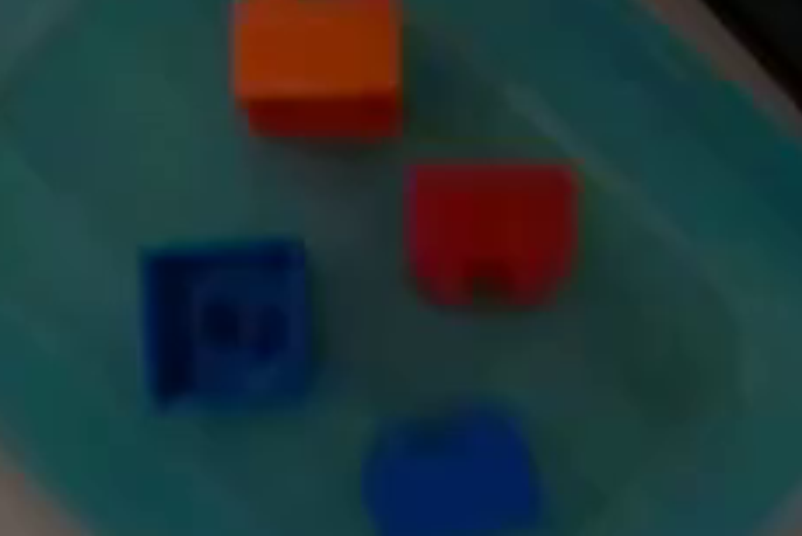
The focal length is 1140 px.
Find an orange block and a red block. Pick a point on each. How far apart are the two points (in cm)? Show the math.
Orange block: at (316, 54), depth ~ 21.8 cm
Red block: at (488, 229), depth ~ 21.7 cm
Gap across the image ~ 4.7 cm
Depth gap = 21.8 - 21.7 = 0.1 cm
Total distance = sqrt(gap across the image**2 + depth gap**2) = sqrt(4.7**2 + 0.1**2) = 4.7 cm
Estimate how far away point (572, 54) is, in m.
0.238
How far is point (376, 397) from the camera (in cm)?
25.1
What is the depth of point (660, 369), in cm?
24.6
